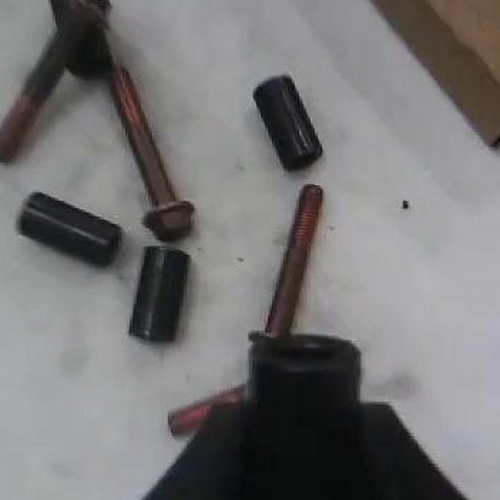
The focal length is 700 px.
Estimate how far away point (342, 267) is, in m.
0.291
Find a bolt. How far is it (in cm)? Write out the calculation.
Pixel: (86, 17)
Edge pixels: (8, 161), (90, 1)
Apparent size = √((90 - 8)² + (161 - 1)²) = 180 px
True size ≈ 7.1 cm
Distance = focal length · true size / apparent size = 700 · 7.1 / 180 = 27.6 cm
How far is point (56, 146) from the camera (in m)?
0.286
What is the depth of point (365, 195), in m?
0.298
